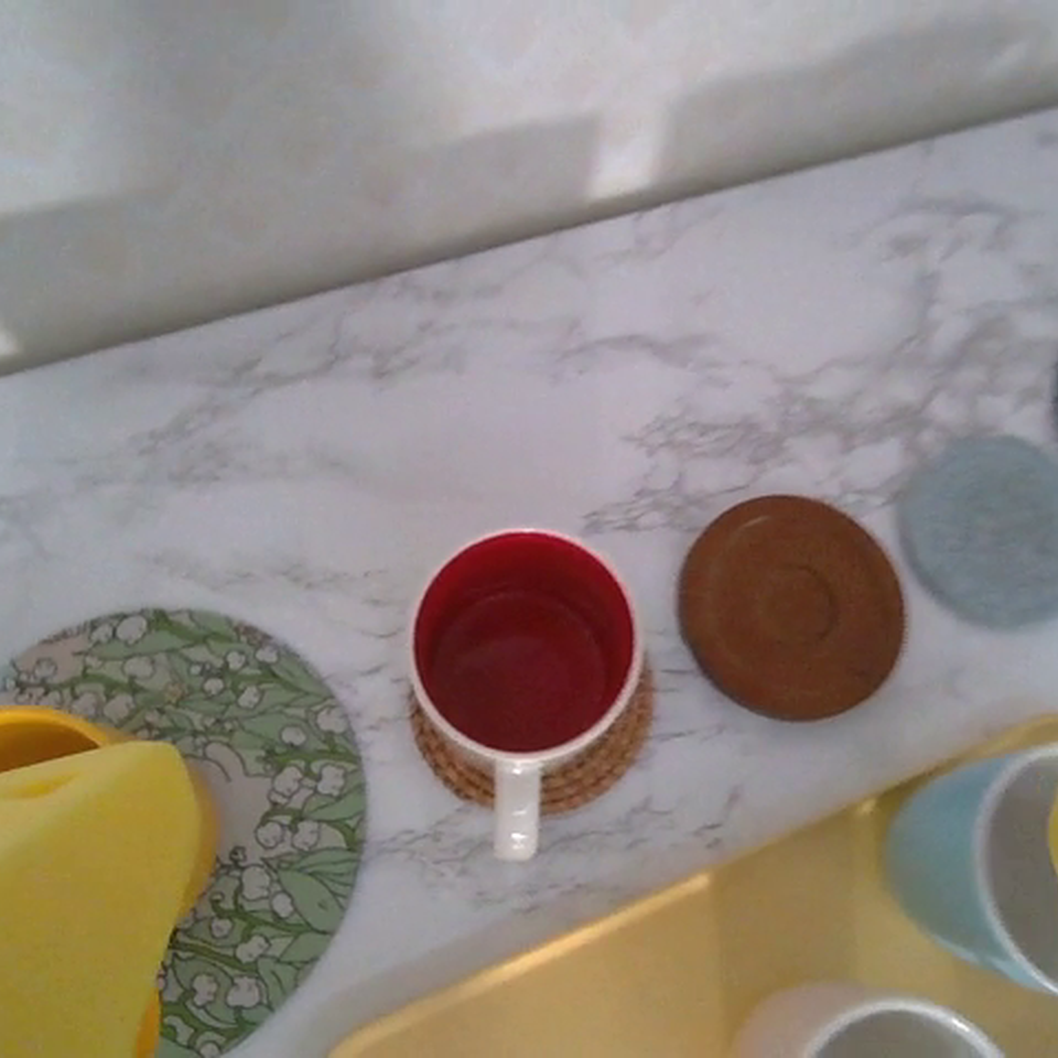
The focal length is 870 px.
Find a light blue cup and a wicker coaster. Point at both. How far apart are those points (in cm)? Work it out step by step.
Light blue cup: pixel (966, 860), depth: about 28.7 cm
Wicker coaster: pixel (580, 781), depth: about 36.8 cm
Offset in the image plane: about 13.2 cm
Depth offset = 36.8 - 28.7 = 8.1 cm
Distance = sqrt(offset in the image plane^2 + depth offset^2) = sqrt(13.2^2 + 8.1^2) = 15.5 cm
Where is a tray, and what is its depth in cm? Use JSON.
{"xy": [664, 979], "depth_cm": 34.7}
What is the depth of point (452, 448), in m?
0.422
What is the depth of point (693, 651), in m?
0.395
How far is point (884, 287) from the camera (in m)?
0.495
